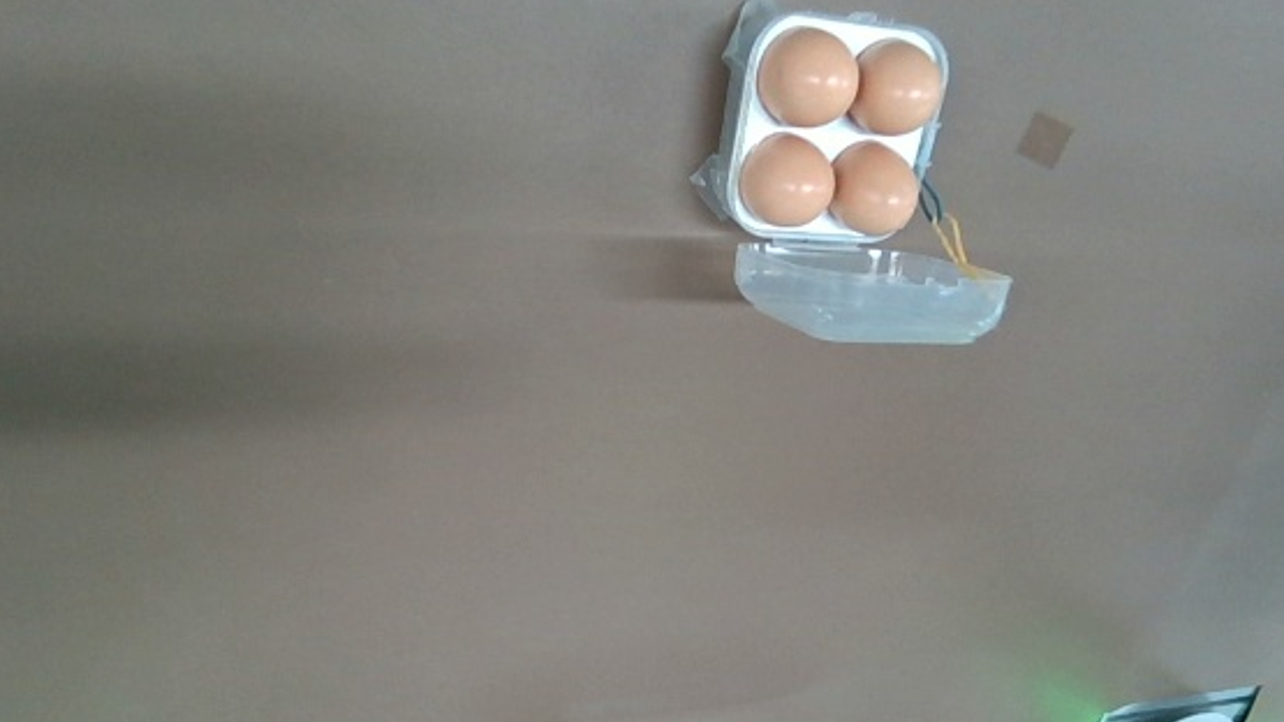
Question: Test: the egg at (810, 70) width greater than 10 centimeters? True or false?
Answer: false

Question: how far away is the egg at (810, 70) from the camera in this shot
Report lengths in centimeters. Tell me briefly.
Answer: Relative to the camera, the egg at (810, 70) sits at a depth of 38.5 centimeters.

